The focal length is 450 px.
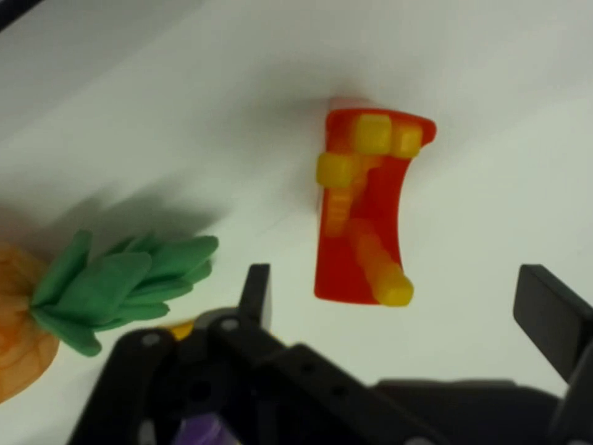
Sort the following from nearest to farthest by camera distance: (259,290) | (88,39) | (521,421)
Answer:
1. (521,421)
2. (259,290)
3. (88,39)

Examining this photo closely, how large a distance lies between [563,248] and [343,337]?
0.437ft

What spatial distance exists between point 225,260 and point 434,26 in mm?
153

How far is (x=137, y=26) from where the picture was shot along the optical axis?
0.20 m

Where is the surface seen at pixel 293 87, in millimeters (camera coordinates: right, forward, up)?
(-2, 210, 62)

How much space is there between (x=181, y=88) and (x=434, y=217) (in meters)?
0.14

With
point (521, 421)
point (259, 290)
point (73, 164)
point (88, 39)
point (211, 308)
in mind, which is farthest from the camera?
point (211, 308)

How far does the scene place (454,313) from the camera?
0.872 ft

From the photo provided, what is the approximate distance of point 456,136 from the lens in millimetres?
222

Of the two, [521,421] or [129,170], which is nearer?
[521,421]

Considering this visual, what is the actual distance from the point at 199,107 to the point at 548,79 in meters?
0.16

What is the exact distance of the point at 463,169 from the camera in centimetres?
22.9

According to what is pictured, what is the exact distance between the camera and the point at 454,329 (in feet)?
0.89

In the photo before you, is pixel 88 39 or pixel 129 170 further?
pixel 129 170

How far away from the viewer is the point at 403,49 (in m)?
0.20

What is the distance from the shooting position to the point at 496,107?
0.710 ft

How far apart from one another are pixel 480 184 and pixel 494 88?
0.157 ft

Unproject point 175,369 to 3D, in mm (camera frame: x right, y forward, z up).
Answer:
(-29, 108, -35)

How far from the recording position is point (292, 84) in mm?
209

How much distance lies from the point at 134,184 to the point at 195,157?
0.03 meters

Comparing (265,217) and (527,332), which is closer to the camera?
(527,332)

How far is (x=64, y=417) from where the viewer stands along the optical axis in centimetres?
28.9

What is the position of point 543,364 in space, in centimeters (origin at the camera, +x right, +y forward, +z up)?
(15.6, 28.4, -9.0)
